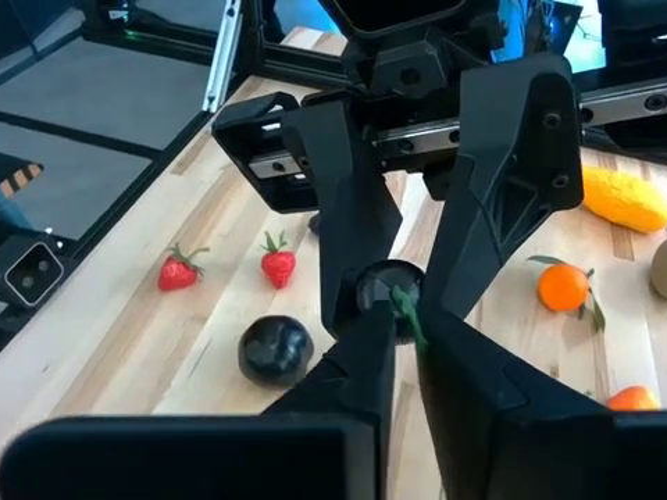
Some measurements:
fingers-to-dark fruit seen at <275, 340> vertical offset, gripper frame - 130 millimetres down
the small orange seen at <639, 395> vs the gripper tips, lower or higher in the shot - lower
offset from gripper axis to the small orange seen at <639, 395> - 204 millimetres to the right / 180 millimetres down
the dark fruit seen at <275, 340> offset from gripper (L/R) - 82 millimetres to the left
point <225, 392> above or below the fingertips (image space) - below
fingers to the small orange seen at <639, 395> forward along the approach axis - 199 millimetres
